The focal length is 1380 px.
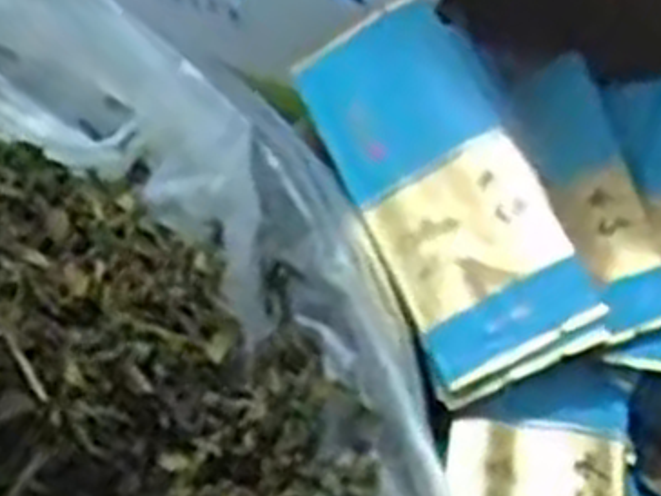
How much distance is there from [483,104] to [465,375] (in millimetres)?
93

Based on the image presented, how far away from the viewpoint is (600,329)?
0.42 meters

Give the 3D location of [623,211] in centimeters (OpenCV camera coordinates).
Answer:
(9.8, -1.2, 45.8)

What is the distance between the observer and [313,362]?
384mm

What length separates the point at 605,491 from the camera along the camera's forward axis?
420 millimetres

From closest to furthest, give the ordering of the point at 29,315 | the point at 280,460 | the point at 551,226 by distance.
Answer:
the point at 29,315 < the point at 280,460 < the point at 551,226

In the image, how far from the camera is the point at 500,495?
0.41 metres

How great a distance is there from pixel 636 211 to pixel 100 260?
0.618 ft

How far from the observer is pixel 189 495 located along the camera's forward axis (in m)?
0.35

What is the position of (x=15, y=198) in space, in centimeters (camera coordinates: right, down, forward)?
(-7.7, -1.2, 34.8)

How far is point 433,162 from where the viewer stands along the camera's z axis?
1.484ft

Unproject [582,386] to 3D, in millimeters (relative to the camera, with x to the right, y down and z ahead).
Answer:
(79, 44, 434)

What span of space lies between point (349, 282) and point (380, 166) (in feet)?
0.25

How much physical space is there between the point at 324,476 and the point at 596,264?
13.0cm

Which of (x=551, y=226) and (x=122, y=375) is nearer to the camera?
(x=122, y=375)

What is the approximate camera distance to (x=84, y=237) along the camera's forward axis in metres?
0.36

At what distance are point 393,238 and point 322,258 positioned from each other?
0.193ft

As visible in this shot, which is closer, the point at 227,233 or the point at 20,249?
the point at 20,249

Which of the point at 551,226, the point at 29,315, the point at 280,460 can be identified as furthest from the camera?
the point at 551,226

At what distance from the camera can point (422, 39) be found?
0.46 m

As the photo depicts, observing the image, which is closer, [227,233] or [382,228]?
[227,233]

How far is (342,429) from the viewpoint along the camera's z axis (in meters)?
0.38

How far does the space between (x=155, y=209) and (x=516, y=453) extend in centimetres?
13.1
